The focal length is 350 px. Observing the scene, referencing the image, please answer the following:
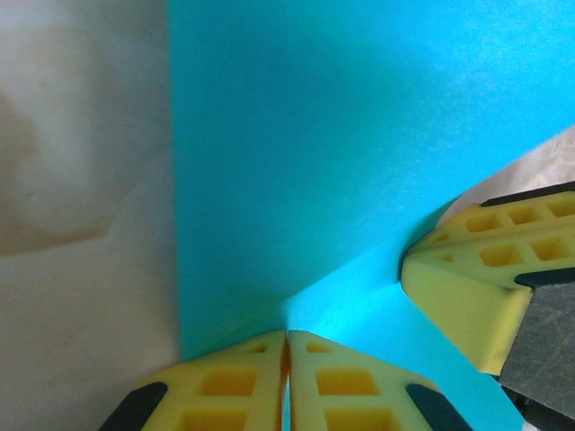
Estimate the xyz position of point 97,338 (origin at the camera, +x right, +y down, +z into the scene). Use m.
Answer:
(-0.032, 0.021, 0.060)

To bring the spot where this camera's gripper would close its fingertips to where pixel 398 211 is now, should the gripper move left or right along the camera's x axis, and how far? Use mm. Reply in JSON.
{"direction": "right", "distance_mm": 36}

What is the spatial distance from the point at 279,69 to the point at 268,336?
0.195 feet

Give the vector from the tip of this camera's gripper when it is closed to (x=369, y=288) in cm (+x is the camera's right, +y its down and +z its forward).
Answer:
(2.8, -1.2, 2.0)

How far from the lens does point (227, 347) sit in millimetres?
79

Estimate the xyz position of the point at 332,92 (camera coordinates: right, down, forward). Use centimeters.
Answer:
(1.1, -2.7, 7.6)

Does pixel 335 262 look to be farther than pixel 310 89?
Yes

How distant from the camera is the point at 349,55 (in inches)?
2.98

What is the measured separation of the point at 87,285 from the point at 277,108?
0.046 metres

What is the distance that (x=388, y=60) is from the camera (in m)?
0.085

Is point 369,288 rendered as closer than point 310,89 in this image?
No

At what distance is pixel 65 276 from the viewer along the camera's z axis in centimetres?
5.4

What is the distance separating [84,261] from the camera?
0.055 meters

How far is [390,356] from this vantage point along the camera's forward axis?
0.133 metres

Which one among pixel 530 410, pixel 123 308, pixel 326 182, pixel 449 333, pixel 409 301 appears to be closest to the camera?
pixel 123 308

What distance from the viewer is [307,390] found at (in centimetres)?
6.3

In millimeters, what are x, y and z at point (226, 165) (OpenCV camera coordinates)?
(-10, -10, 65)

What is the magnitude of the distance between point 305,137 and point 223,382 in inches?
2.12

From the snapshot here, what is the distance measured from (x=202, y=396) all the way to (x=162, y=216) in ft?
0.105

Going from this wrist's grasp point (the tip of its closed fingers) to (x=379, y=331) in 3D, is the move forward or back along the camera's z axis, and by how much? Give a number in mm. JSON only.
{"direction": "forward", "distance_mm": 32}

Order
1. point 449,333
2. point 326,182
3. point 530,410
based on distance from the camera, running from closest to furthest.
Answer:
point 326,182 → point 449,333 → point 530,410

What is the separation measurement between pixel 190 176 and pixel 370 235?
6.1 cm

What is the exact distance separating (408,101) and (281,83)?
0.150ft

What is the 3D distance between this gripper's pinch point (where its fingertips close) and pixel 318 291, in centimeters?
1.7

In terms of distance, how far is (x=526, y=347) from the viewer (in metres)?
0.095

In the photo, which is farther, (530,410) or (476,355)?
(530,410)

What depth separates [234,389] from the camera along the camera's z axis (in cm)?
7.3
